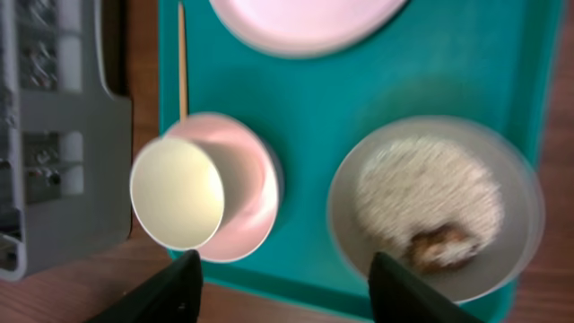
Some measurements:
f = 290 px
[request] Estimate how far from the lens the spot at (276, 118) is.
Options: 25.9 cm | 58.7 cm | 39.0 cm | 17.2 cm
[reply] 25.9 cm
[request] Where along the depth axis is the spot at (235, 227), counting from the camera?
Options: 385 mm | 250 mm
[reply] 250 mm
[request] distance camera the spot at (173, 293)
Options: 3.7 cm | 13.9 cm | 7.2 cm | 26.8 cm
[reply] 7.2 cm
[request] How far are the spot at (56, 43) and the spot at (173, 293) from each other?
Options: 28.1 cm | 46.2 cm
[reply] 28.1 cm
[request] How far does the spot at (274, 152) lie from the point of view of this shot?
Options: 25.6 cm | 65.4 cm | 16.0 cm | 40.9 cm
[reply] 25.6 cm
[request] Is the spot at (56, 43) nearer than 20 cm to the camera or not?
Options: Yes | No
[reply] No
